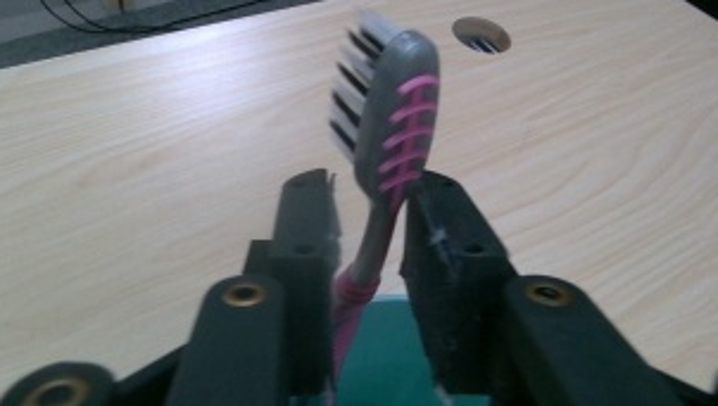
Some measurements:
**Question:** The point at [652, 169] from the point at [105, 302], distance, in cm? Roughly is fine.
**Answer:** about 35 cm

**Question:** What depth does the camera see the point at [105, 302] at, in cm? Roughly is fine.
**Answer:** about 24 cm

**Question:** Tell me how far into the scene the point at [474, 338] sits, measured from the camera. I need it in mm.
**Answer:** about 82 mm

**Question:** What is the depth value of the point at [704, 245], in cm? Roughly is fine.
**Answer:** about 33 cm

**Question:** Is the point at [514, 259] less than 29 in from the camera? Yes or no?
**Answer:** yes

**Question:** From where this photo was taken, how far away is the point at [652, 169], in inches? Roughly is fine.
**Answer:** about 14 in

